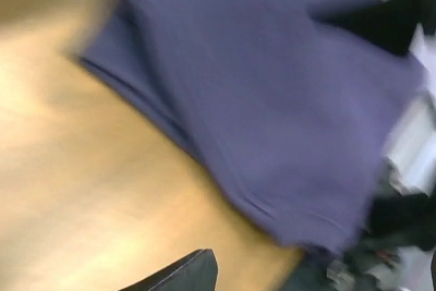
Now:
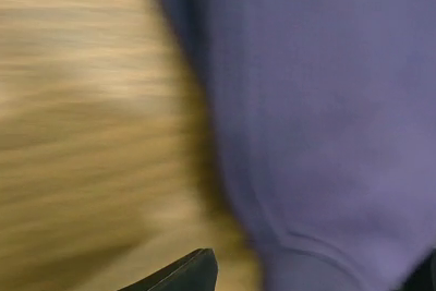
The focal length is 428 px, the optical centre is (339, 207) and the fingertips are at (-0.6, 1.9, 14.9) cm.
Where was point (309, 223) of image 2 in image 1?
[284, 201]
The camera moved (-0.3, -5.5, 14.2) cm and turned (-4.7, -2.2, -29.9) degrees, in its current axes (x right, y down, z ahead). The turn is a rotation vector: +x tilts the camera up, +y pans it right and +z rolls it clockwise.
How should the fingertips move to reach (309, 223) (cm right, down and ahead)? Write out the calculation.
Match in image 1: (284, 201)
Lens distortion: small
Corrected for the turn = (284, 201) rotated by (4.7, 2.2, 29.9) degrees = (319, 145)
Disparity in y = 145 - 223 = -78 px
Pixels from centre = 145 - 207 = -62 px
Depth = (focal length · move down - pixels from centre · move ahead) / disparity = (428 · (-5.5) - (-62) · 14.2) / (-78) = (-2354 - (-880.4)) / (-78) = -1473.6 / (-78) = 18.9 cm
Right of the camera = (x - centre x) · depth / focal length = (309 - 339) · 18.9 / 428 = -1.3 cm
Down from the camera = (y - centre y) · depth / focal length = (223 - 207) · 18.9 / 428 = 0.7 cm
Offset = (right, down, depth) - fingertips = (-1.3, 0.7, 18.9) - (-0.6, 1.9, 14.9) = (-0.7, -1.2, 4.0) cm
Would closing now pinch that exact spot? no
